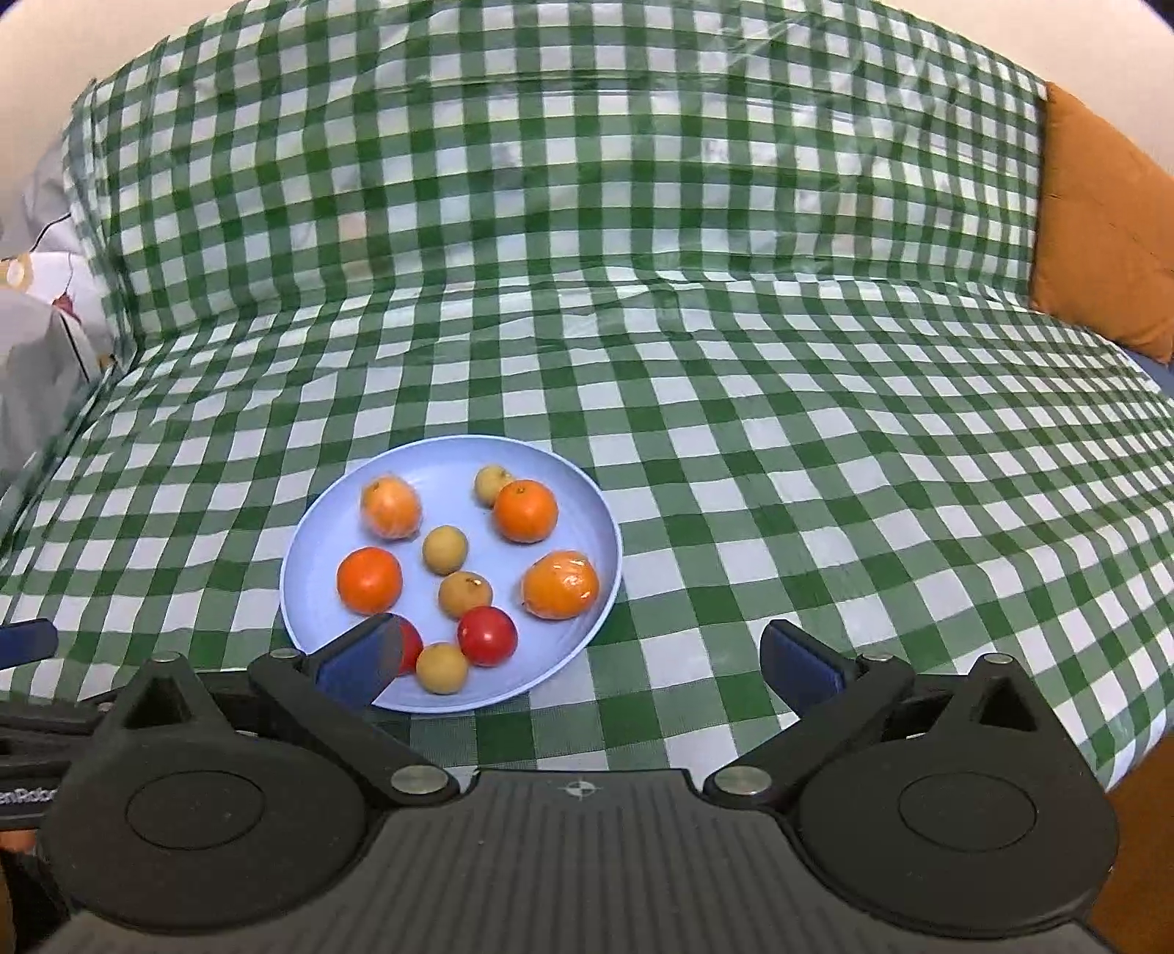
Query: In the real world, how wide is the orange at (560,584)? Measure in millimeters. Leave out the unit.
Result: 41
Query: camera to the green checked cloth distance pls
Measure in millimeters. Leave out the unit.
Result: 626
Query: Which of the orange at (560,584) or the light blue plate is the shorter distance from the camera?
Result: orange
